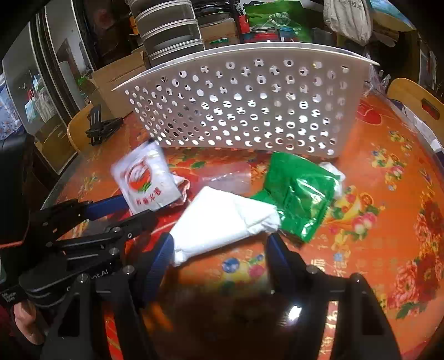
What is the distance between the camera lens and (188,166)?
8.63 inches

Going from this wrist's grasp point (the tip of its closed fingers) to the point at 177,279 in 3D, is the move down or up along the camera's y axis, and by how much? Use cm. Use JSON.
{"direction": "down", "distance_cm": 4.0}

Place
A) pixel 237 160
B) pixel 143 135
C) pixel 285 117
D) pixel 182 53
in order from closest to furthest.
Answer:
1. pixel 285 117
2. pixel 237 160
3. pixel 143 135
4. pixel 182 53

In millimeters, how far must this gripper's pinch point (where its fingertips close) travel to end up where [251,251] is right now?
28

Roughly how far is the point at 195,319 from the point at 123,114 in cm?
58.4

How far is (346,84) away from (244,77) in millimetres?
86

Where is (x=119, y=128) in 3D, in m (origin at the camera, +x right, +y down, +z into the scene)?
(-0.291, -0.179, 0.410)

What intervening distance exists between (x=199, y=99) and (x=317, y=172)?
128 mm

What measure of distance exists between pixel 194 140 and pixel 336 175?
16.5 cm

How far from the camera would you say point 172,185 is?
14.8 centimetres

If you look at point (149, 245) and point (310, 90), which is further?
point (149, 245)

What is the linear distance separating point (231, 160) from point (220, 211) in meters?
0.093

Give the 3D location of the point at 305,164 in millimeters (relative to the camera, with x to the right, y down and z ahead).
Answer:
(74, -22, 134)

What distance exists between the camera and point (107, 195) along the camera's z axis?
0.735ft

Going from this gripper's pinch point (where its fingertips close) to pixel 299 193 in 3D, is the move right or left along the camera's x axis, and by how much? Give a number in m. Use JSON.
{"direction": "right", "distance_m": 0.063}

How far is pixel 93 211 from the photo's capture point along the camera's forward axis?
14.7cm

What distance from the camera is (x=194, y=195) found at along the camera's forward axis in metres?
0.183

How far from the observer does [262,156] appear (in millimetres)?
199

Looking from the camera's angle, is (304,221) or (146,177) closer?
(304,221)

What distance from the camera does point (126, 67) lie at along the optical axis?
0.393 metres

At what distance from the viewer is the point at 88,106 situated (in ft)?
1.684

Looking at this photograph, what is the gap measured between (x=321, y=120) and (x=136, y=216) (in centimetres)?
19.1

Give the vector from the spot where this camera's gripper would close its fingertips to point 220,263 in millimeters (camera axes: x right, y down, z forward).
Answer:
(-1, 23, 2)

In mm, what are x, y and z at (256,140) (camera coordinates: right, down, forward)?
(39, -54, 177)

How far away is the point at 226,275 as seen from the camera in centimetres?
12.3

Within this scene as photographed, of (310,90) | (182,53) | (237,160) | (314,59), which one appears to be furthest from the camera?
(182,53)
